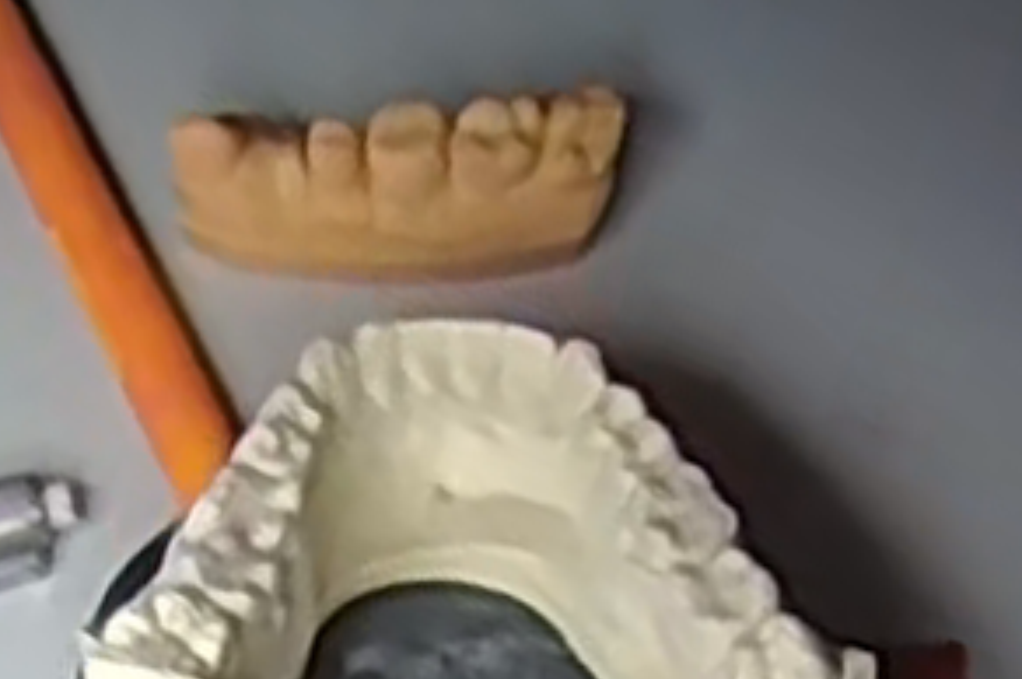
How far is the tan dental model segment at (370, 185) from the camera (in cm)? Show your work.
Opposite edges: (177, 208), (621, 173)
Actual size ~ 5.0 cm
Size in the image = sqrt((621 - 177)**2 + (208 - 173)**2) = 445 px
Focal length ~ 2390 px
Distance = focal length * actual size / size in the image = 2390 * 5.0 / 445 = 26.9 cm
